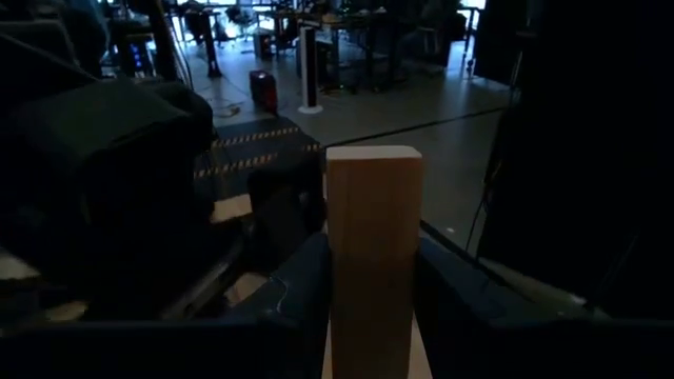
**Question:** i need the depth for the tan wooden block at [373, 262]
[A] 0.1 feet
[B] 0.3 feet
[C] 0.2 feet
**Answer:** B

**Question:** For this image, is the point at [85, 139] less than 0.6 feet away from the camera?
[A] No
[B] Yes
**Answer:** B

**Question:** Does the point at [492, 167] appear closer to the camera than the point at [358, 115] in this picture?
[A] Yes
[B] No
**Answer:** A

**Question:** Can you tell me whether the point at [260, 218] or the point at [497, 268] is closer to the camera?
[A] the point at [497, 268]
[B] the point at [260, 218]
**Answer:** B

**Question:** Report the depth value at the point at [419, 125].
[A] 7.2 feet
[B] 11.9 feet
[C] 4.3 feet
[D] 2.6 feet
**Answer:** B

